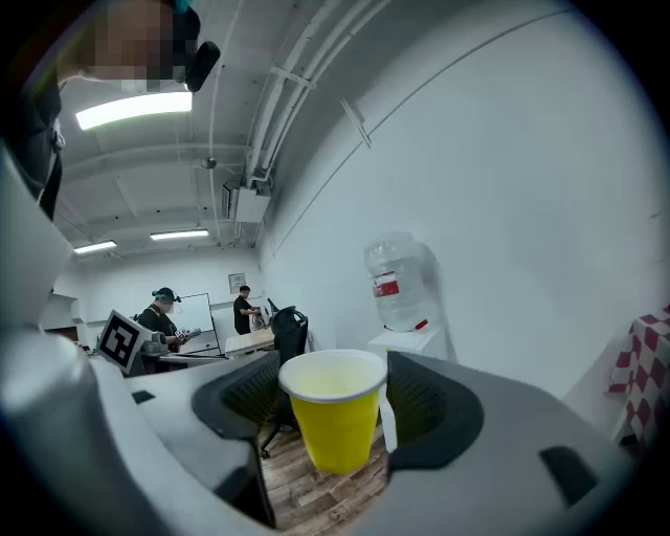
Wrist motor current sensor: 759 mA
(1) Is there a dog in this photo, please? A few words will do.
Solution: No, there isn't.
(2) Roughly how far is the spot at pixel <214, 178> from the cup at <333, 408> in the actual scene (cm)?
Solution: Roughly 319.3 cm
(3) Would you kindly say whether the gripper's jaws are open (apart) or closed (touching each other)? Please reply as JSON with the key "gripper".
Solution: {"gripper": "open"}
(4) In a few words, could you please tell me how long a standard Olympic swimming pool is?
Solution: 50 metres long.
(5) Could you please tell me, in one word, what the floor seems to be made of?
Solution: Wood
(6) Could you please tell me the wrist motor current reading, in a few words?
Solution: It's 759 mA.
